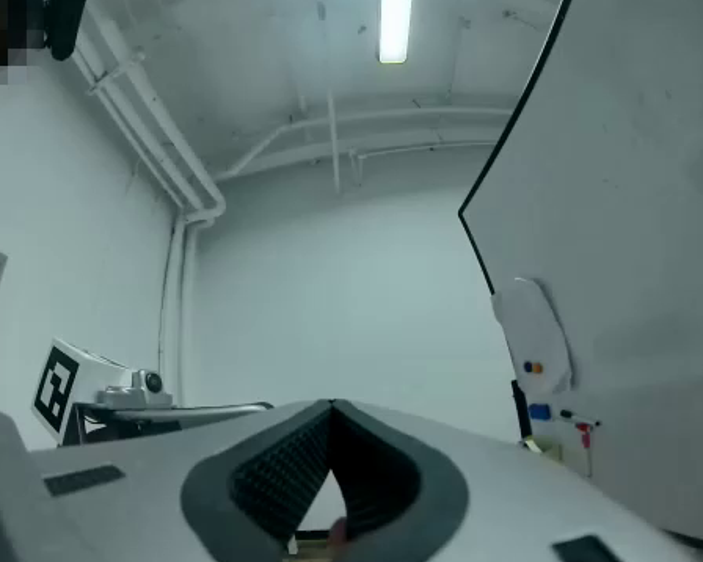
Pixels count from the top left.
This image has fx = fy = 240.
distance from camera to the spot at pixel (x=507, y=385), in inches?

The spot at pixel (x=507, y=385) sits 65.9 inches from the camera.

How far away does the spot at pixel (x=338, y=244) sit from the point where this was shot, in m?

The camera is separated from the spot at pixel (x=338, y=244) by 2.153 meters.

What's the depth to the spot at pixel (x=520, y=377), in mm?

The estimated depth of the spot at pixel (x=520, y=377) from the camera is 586 millimeters.

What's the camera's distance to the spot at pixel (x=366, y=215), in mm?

Seen from the camera, the spot at pixel (x=366, y=215) lies at a depth of 2271 millimeters.

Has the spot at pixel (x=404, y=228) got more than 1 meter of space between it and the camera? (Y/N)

Y

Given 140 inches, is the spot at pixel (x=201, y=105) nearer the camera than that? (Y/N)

Y

